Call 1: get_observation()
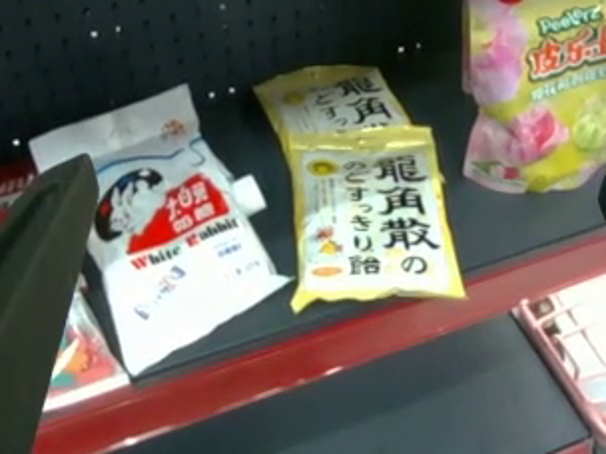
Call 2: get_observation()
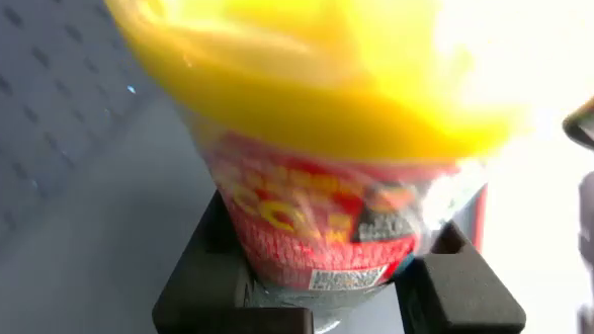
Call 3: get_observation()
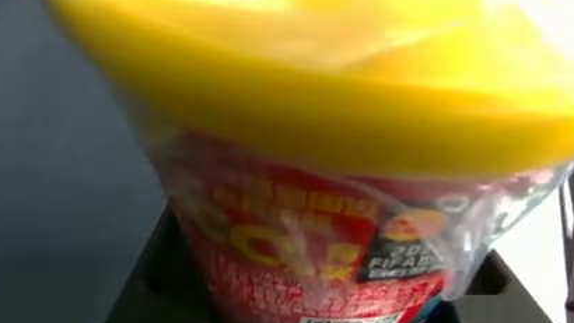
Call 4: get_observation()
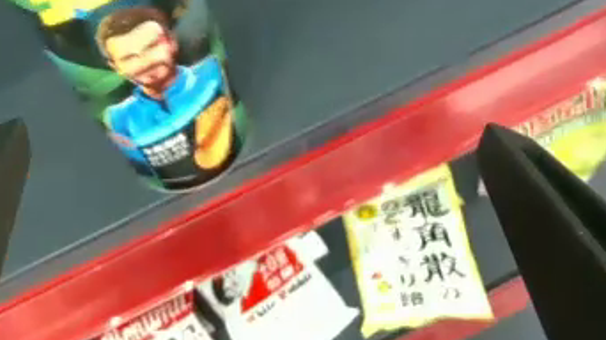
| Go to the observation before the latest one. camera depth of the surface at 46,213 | 24 cm |
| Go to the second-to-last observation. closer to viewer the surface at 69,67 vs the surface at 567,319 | the surface at 69,67 |
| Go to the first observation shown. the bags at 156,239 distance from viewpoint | 50 cm |
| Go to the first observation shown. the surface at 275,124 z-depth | 63 cm |
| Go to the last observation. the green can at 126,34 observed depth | 20 cm |
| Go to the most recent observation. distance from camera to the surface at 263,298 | 64 cm |
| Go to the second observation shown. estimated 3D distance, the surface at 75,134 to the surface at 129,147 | 4 cm |
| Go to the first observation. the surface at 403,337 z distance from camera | 52 cm |
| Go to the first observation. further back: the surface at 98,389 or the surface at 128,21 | the surface at 128,21 |
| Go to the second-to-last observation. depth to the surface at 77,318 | 21 cm |
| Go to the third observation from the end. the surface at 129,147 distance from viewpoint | 26 cm |
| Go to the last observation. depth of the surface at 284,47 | 32 cm |
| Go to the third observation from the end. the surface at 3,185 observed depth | 20 cm |
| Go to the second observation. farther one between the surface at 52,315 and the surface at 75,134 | the surface at 75,134 |
